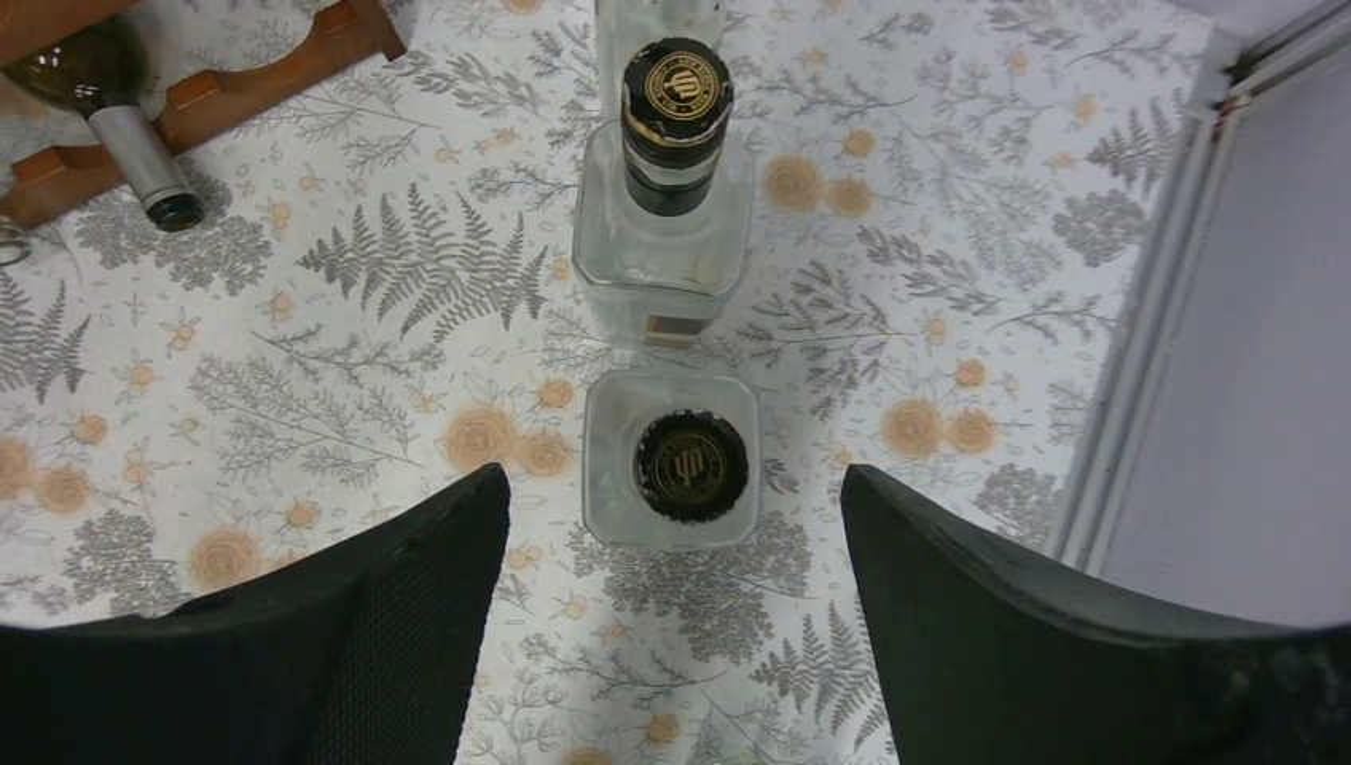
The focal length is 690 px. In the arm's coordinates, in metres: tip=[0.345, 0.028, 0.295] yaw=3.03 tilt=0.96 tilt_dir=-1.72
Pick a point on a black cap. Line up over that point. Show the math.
Black cap: at (692, 474)
Where the gripper would land: (675, 472)
Gap right in the picture ≈ 0.004 m
Gap up in the picture ≈ 0.000 m
Picture right, in the arm's axes = (cos(yaw), sin(yaw)) = (cos(3.03), sin(3.03)) = (-0.994, 0.111)
Picture up, in the arm's axes = (-sin(yaw), cos(yaw)) = (-0.111, -0.994)
Move = gap right · picture right + gap up · picture up = 0.004 · (-0.994, 0.111) + 0.000 · (-0.111, -0.994) = (-0.004, 0.000) m
Target = tip + move = (0.345, 0.028) + (-0.004, 0.000) = (0.341, 0.028) m
Distance to move = √((-0.004)² + 0.000²) = 0.004 m
Lined up to begin with (within 0.02 m)? 0.004 < 0.02, so yes
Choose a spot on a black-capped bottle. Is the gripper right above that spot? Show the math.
Black-capped bottle: at (668, 168)
Where the gripper would land: (675, 472)
Gap right in the picture ≈ -0.001 m
Gap up in the picture ≈ 0.081 m
Picture right, in the arm's axes = (cos(yaw), sin(yaw)) = (cos(3.03), sin(3.03)) = (-0.994, 0.111)
Picture up, in the arm's axes = (-sin(yaw), cos(yaw)) = (-0.111, -0.994)
Move = gap right · picture right + gap up · picture up = -0.001 · (-0.994, 0.111) + 0.081 · (-0.111, -0.994) = (-0.008, -0.081) m
Target = tip + move = (0.345, 0.028) + (-0.008, -0.081) = (0.337, -0.053) m
Distance to move = √((-0.008)² + (-0.081)²) = 0.081 m
Lined up (within 0.02 m)? 0.081 ≥ 0.02, so no
